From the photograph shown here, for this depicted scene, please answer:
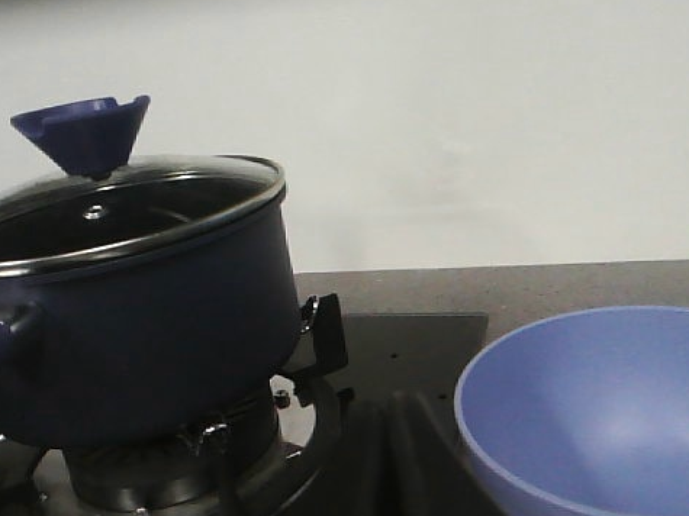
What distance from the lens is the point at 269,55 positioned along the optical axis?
589mm

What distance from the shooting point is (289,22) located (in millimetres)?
576

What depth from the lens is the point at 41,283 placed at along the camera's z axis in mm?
282

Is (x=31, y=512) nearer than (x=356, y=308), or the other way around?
(x=31, y=512)

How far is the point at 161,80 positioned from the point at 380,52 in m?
0.193

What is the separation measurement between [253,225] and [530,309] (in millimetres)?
264

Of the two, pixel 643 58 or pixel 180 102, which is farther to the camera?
pixel 180 102

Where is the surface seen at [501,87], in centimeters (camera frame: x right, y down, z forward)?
(12.3, -13.3, 54.9)

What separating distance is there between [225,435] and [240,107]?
36.4 centimetres

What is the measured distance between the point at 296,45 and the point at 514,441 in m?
0.387

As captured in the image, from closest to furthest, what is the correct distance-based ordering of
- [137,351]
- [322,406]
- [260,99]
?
[137,351]
[322,406]
[260,99]

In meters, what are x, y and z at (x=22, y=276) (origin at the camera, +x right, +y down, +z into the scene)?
(-0.122, 0.007, 0.280)

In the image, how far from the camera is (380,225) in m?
0.617

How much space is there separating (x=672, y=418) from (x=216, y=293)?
21.9 cm

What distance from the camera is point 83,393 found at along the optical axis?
301 millimetres

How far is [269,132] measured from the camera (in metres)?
0.612

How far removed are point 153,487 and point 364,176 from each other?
330 millimetres

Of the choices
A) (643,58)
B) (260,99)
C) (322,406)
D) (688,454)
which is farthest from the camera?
(260,99)

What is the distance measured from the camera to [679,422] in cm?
32.6

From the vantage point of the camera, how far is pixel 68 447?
0.312 m

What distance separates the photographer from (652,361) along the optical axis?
0.332 meters

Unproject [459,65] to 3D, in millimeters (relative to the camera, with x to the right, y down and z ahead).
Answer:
(90, -151, 552)

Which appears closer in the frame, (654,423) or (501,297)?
(654,423)
